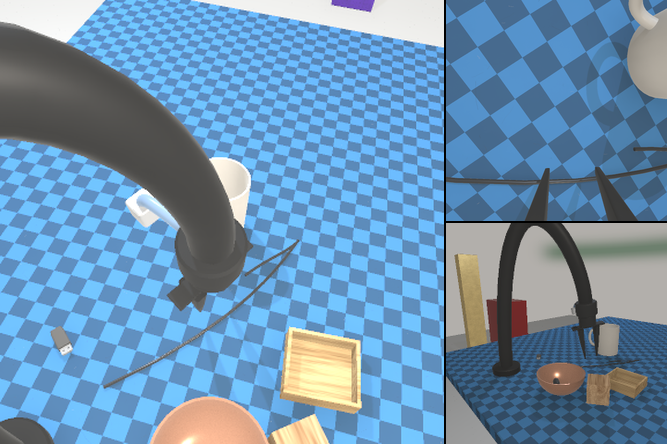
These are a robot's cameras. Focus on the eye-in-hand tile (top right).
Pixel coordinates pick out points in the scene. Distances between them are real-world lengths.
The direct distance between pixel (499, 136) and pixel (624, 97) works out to 0.127 metres.
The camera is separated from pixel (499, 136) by 0.165 metres.
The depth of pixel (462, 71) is 0.153 metres.
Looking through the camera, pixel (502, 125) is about 0.164 metres away.
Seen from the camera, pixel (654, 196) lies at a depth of 0.201 metres.
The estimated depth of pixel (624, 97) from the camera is 0.178 metres.
